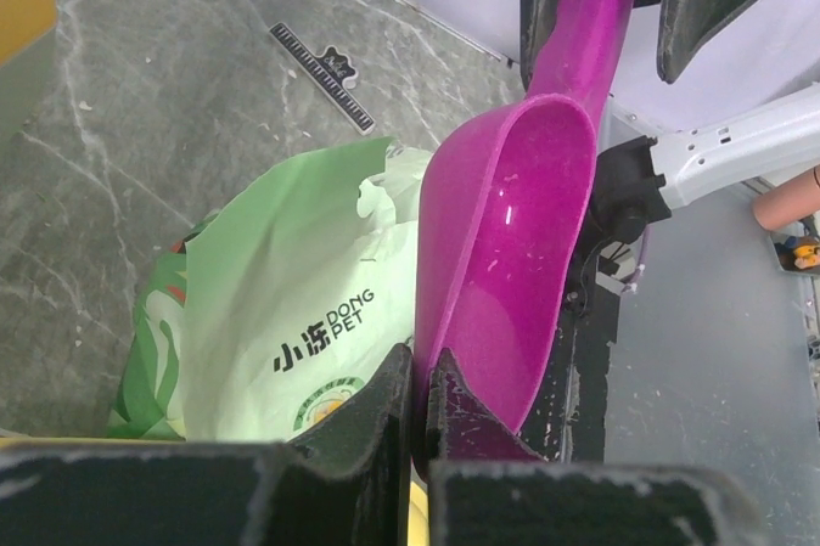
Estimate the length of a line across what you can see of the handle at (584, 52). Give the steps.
True span ≈ 2.7 cm
Edges: (546, 41), (617, 63)
Span in pixels = sqrt((617 - 546)^2 + (63 - 41)^2) = 74 px
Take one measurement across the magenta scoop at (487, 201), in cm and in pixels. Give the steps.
True span ≈ 5.5 cm
Edges: (423, 185), (580, 224)
Span in pixels = sqrt((580 - 423)^2 + (224 - 185)^2) = 162 px
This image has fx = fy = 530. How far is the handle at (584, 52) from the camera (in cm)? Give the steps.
Distance from the camera = focal length * true span / span in pixels = 530 * 2.7 / 74 = 19.3 cm
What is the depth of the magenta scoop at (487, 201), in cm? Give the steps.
Distance from the camera = focal length * true span / span in pixels = 530 * 5.5 / 162 = 18.0 cm
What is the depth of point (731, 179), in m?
0.490
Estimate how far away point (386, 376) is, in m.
0.116
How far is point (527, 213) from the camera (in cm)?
18.0
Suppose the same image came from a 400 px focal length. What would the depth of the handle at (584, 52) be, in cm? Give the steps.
Distance from the camera = focal length * true span / span in pixels = 400 * 2.7 / 74 = 14.6 cm
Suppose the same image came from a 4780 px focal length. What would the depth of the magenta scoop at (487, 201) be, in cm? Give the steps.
Distance from the camera = focal length * true span / span in pixels = 4780 * 5.5 / 162 = 162.3 cm
